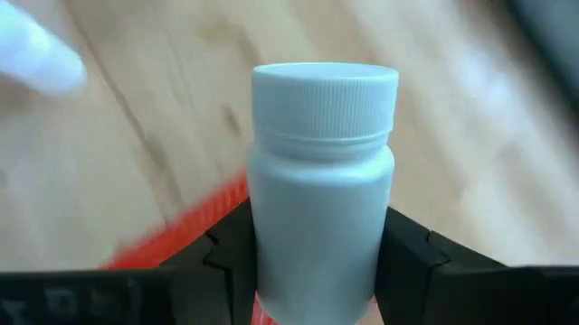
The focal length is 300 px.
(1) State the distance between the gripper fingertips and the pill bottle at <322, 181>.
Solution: 0.049 metres
